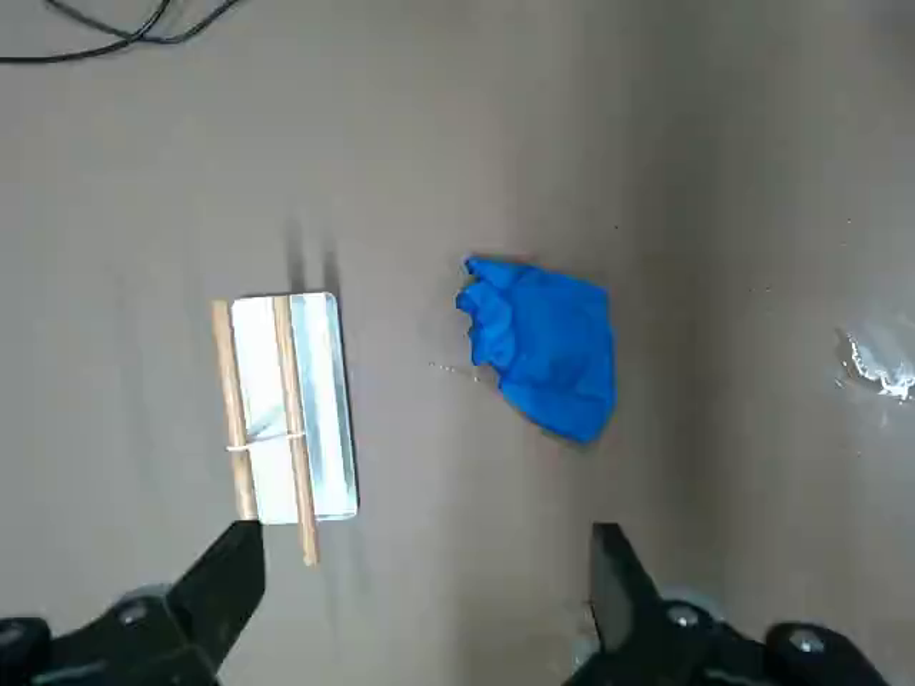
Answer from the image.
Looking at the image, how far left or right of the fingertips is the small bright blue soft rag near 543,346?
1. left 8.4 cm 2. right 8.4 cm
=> 2.
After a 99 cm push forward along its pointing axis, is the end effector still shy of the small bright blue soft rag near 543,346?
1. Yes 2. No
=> 2.
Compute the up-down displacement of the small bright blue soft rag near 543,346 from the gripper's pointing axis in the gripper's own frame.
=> Up 0.5 cm.
